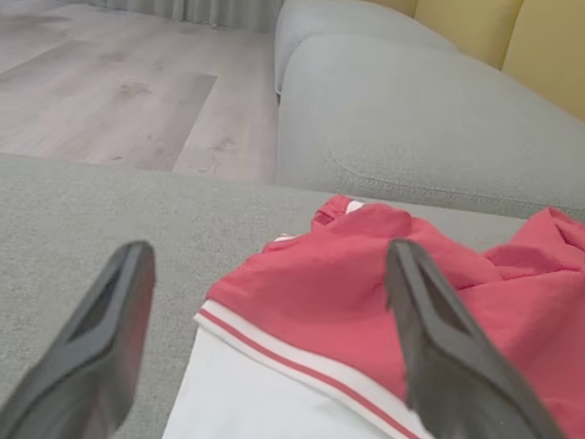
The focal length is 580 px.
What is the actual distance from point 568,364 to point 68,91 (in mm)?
1874

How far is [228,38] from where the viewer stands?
10.846 ft

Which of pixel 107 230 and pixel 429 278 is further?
pixel 107 230

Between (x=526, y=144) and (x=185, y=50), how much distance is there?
89.29 inches

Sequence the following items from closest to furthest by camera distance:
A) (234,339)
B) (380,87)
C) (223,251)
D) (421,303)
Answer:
(421,303), (234,339), (223,251), (380,87)

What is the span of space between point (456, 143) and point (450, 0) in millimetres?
1632

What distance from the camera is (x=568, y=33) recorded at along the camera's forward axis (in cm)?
133.9

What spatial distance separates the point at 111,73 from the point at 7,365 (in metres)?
2.117

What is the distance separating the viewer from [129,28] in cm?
310.1

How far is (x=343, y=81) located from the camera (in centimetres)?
106.0

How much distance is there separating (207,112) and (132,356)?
75.56 inches

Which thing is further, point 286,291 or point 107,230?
point 107,230

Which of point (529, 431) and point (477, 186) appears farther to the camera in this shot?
point (477, 186)

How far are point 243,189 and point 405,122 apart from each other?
0.413 metres

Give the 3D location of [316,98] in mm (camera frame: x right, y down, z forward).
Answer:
(41, -212, 1022)

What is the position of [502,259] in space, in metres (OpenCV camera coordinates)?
(0.128, 0.024, 0.362)

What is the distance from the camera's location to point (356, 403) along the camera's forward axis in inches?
10.55

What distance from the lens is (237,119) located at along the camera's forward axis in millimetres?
1930

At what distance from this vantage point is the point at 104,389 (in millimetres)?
77

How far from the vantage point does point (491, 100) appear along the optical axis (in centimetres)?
104.5

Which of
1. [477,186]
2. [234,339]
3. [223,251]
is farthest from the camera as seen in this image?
[477,186]

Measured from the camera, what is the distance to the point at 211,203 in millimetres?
453

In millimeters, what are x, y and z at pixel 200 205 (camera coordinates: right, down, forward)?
(-71, -11, 445)
